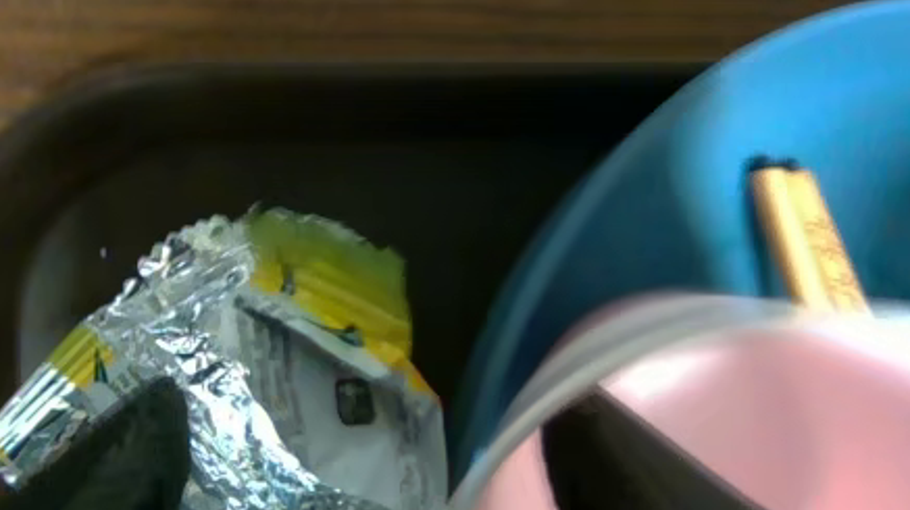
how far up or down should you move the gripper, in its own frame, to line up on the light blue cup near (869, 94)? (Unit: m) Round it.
Up 0.03 metres.

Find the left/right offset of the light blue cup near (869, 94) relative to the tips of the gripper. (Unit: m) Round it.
Right 0.10 metres.

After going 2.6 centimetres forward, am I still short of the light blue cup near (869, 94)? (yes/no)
Yes.

